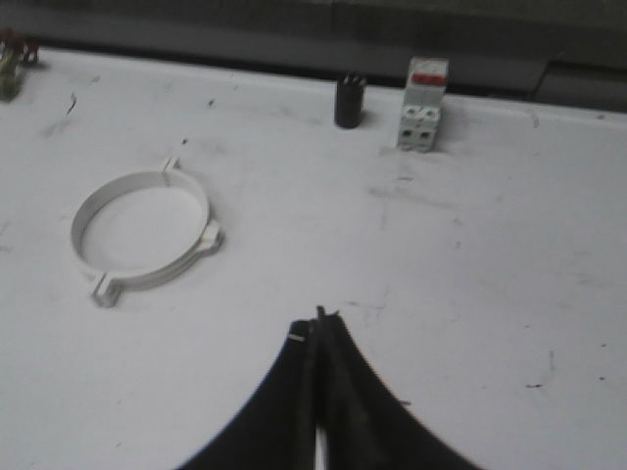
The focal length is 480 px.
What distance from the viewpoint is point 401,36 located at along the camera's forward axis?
50.6 centimetres

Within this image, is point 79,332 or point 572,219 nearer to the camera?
point 79,332

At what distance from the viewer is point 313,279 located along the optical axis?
0.41 metres

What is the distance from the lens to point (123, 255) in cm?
42.5

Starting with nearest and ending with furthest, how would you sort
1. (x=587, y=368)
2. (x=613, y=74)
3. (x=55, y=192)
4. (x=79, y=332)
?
(x=587, y=368) → (x=79, y=332) → (x=55, y=192) → (x=613, y=74)

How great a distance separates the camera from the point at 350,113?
0.50 m

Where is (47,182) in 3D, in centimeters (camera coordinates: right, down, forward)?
(-25.8, -4.0, 47.8)

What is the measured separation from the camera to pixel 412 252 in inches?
16.55

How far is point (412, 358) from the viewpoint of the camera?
36.2 centimetres

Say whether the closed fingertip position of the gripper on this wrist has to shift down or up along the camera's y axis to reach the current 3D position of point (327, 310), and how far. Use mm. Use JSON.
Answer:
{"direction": "down", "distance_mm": 38}

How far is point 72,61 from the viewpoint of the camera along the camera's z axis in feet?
1.95

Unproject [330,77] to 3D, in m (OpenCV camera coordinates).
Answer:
(0.024, -0.173, 0.573)

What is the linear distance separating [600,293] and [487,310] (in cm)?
9.5

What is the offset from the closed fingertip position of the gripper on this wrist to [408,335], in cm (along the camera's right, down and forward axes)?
(7.2, 5.4, 25.7)

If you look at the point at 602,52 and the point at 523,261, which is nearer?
the point at 523,261

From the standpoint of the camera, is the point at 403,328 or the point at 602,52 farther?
the point at 602,52

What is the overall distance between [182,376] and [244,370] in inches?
1.78

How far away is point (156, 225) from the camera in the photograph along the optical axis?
17.52 inches

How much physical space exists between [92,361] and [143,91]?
323mm

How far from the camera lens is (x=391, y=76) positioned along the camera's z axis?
0.56m

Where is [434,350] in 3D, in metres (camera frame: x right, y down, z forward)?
(0.094, 0.095, 0.366)

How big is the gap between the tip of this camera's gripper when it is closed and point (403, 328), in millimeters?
274

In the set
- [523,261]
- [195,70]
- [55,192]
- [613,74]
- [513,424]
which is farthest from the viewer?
[195,70]

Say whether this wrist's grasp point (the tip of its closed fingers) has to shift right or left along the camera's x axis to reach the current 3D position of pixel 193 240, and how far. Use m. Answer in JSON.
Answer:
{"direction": "left", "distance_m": 0.102}

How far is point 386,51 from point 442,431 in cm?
38.2

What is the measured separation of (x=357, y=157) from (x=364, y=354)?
0.21 meters

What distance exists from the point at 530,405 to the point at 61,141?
0.50 m
